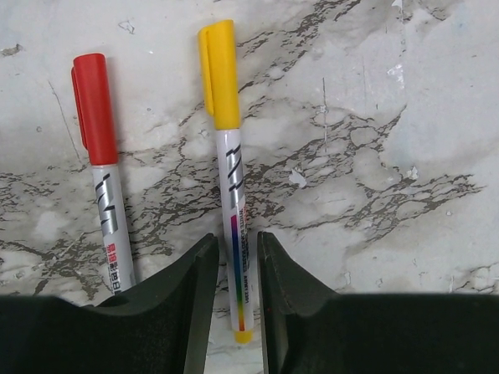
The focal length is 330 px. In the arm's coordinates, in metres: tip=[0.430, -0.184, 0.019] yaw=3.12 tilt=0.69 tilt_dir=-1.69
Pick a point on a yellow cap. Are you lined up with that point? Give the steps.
Yellow cap: at (217, 37)
Spot straight below the gripper: (236, 239)
Gap right in the picture: about -0.008 m
Gap up in the picture: about 0.082 m
Picture right, in the arm's axes = (cos(yaw), sin(yaw)) = (cos(3.12), sin(3.12)) = (-1.000, 0.022)
Picture up, in the arm's axes = (-sin(yaw), cos(yaw)) = (-0.022, -1.000)
Move = gap right * picture right + gap up * picture up = -0.008 * (-1.000, 0.022) + 0.082 * (-0.022, -1.000) = (0.006, -0.082) m
New position = tip + move = (0.430, -0.184) + (0.006, -0.082) = (0.436, -0.266) m
Length of the move = sqrt(0.006^2 + (-0.082)^2) = 0.082 m
Lined up (within 0.02 m)? 0.082 >= 0.02, so no
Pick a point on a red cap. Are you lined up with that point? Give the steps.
Red cap: at (88, 72)
Spot straight below the gripper: (236, 239)
Gap right in the picture: about -0.057 m
Gap up in the picture: about 0.070 m
Picture right, in the arm's axes = (cos(yaw), sin(yaw)) = (cos(3.12), sin(3.12)) = (-1.000, 0.022)
Picture up, in the arm's axes = (-sin(yaw), cos(yaw)) = (-0.022, -1.000)
Move = gap right * picture right + gap up * picture up = -0.057 * (-1.000, 0.022) + 0.070 * (-0.022, -1.000) = (0.055, -0.071) m
New position = tip + move = (0.430, -0.184) + (0.055, -0.071) = (0.485, -0.255) m
Length of the move = sqrt(0.055^2 + (-0.071)^2) = 0.090 m
Lined up (within 0.02 m)? 0.090 >= 0.02, so no
